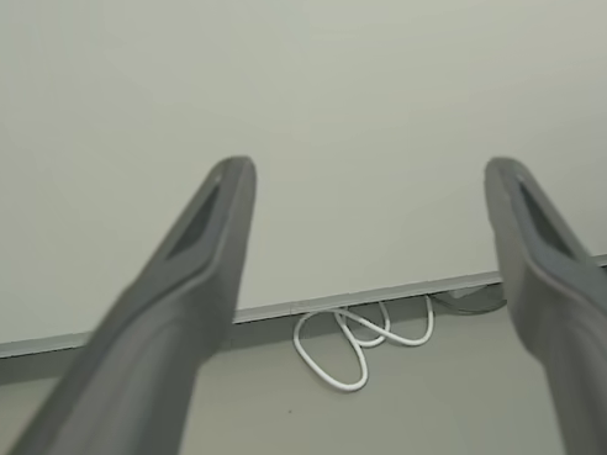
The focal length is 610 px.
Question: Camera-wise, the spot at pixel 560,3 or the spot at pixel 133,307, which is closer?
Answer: The spot at pixel 133,307

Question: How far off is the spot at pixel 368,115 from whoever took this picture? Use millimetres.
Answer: Approximately 704 millimetres

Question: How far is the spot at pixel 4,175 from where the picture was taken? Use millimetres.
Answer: Approximately 699 millimetres

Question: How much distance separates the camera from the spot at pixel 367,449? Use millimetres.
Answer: Approximately 734 millimetres

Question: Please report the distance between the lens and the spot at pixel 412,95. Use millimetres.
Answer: Approximately 695 millimetres

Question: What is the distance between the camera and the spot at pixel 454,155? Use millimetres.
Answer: Approximately 746 millimetres

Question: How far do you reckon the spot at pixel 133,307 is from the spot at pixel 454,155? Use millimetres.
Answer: Approximately 705 millimetres

